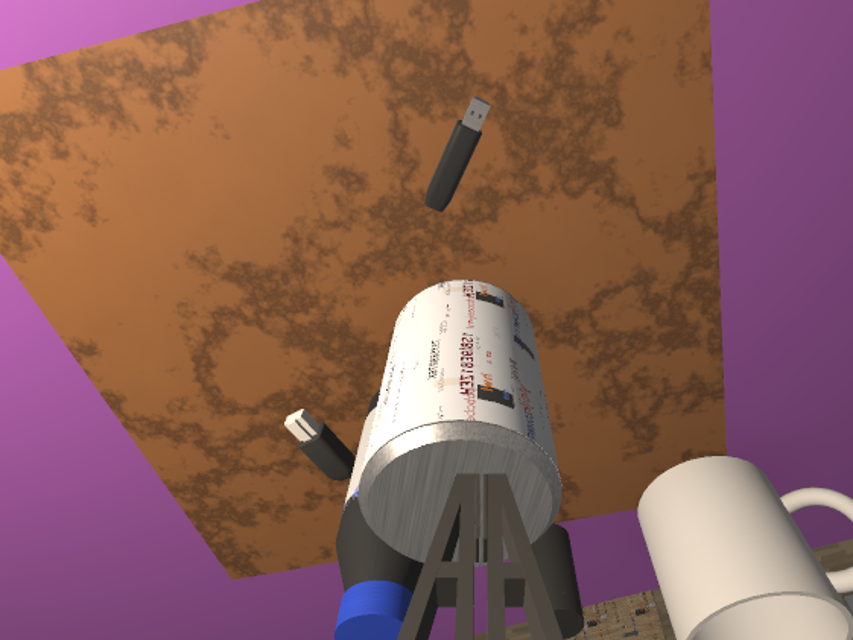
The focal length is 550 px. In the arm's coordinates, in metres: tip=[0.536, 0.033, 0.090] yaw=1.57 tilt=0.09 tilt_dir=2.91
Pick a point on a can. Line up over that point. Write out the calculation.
Can: at (458, 415)
Spot straight below the gripper: (476, 229)
Error right in the image ≈ -0.007 m
Error up in the image ≈ -0.025 m
Image right, in the arm's axes = (cos(yaw), sin(yaw)) = (cos(1.57), sin(1.57)) = (0.001, 1.000)
Image up, in the arm's axes = (-sin(yaw), cos(yaw)) = (-1.000, 0.001)
Move = error right × image right + error up × image up = -0.007 × (0.001, 1.000) + (-0.025) × (-1.000, 0.001) = (0.025, -0.007) m
Target = tip + move = (0.536, 0.033) + (0.025, -0.007) = (0.561, 0.026) m
Distance to move = √(0.025² + (-0.007)²) = 0.026 m
Lined up already (within 0.02 m)? 0.026 ≥ 0.02, so no
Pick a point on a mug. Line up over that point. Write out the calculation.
Mug: at (748, 555)
Spot straight below the gripper: (476, 229)
Error right in the image ≈ 0.138 m
Error up in the image ≈ -0.153 m
Image right, in the arm's axes = (cos(yaw), sin(yaw)) = (cos(1.57), sin(1.57)) = (0.001, 1.000)
Image up, in the arm's axes = (-sin(yaw), cos(yaw)) = (-1.000, 0.001)
Move = error right × image right + error up × image up = 0.138 × (0.001, 1.000) + (-0.153) × (-1.000, 0.001) = (0.153, 0.138) m
Target = tip + move = (0.536, 0.033) + (0.153, 0.138) = (0.689, 0.171) m
Distance to move = √(0.153² + 0.138²) = 0.206 m
Lined up already (within 0.02 m)? 0.206 ≥ 0.02, so no
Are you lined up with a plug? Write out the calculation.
Plug: at (456, 155)
Spot straight below the gripper: (476, 229)
Error right in the image ≈ -0.008 m
Error up in the image ≈ 0.039 m
Image right, in the arm's axes = (cos(yaw), sin(yaw)) = (cos(1.57), sin(1.57)) = (0.001, 1.000)
Image up, in the arm's axes = (-sin(yaw), cos(yaw)) = (-1.000, 0.001)
Move = error right × image right + error up × image up = -0.008 × (0.001, 1.000) + 0.039 × (-1.000, 0.001) = (-0.039, -0.008) m
Target = tip + move = (0.536, 0.033) + (-0.039, -0.008) = (0.497, 0.025) m
Distance to move = √((-0.039)² + (-0.008)²) = 0.040 m
Lined up (within 0.02 m)? 0.040 ≥ 0.02, so no
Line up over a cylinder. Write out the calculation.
Cylinder: at (560, 578)
Spot straight below the gripper: (476, 229)
Error right in the image ≈ 0.050 m
Error up in the image ≈ -0.210 m
Image right, in the arm's axes = (cos(yaw), sin(yaw)) = (cos(1.57), sin(1.57)) = (0.001, 1.000)
Image up, in the arm's axes = (-sin(yaw), cos(yaw)) = (-1.000, 0.001)
Move = error right × image right + error up × image up = 0.050 × (0.001, 1.000) + (-0.210) × (-1.000, 0.001) = (0.210, 0.050) m
Target = tip + move = (0.536, 0.033) + (0.210, 0.050) = (0.746, 0.083) m
Distance to move = √(0.210² + 0.050²) = 0.216 m
Lined up already (within 0.02 m)? 0.216 ≥ 0.02, so no
